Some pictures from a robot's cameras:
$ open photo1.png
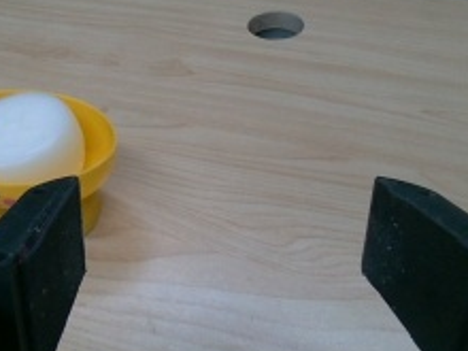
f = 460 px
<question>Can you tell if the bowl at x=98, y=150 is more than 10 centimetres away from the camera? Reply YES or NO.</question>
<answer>YES.</answer>
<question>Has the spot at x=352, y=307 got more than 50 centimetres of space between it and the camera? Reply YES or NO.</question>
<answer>NO.</answer>
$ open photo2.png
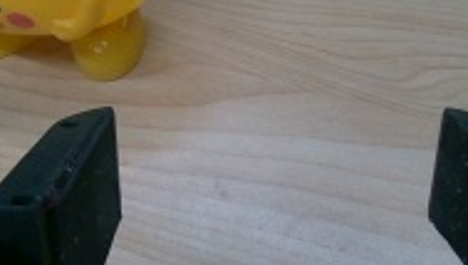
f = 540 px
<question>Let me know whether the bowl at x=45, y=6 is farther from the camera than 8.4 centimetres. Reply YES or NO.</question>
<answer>YES.</answer>
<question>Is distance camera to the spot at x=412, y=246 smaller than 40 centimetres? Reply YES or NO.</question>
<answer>YES.</answer>
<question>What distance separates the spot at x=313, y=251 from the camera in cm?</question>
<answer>17.5 centimetres.</answer>
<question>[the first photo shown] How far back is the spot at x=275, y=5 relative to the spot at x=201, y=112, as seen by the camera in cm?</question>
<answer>10.8 centimetres.</answer>
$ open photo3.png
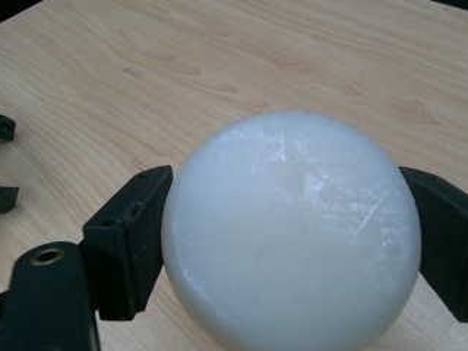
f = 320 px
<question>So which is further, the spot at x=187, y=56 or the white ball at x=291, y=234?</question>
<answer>The spot at x=187, y=56.</answer>
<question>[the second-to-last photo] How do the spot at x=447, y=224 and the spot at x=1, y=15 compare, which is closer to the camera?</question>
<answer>The spot at x=447, y=224.</answer>
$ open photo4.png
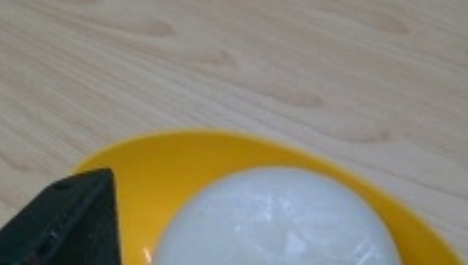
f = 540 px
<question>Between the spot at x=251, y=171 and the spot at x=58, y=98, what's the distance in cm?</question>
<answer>14.1 centimetres.</answer>
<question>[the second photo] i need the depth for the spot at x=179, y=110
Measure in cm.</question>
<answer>21.6 centimetres.</answer>
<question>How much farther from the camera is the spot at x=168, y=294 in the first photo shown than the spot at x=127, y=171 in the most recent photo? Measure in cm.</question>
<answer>7.5 centimetres.</answer>
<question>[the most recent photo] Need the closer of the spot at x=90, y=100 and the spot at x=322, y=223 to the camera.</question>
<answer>The spot at x=322, y=223.</answer>
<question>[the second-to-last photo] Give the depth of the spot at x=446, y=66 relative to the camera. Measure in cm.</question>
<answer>28.3 centimetres.</answer>
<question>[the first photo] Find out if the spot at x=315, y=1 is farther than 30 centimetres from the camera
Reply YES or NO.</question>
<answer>YES.</answer>
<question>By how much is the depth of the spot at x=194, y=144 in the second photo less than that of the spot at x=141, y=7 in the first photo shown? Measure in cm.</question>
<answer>25.3 centimetres.</answer>
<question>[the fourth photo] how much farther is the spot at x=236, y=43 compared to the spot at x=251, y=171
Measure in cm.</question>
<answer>11.6 centimetres.</answer>
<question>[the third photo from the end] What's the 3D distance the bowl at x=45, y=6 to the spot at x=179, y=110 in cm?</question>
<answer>6.3 centimetres.</answer>
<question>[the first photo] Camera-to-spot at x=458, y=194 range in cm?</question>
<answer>28.6 centimetres.</answer>
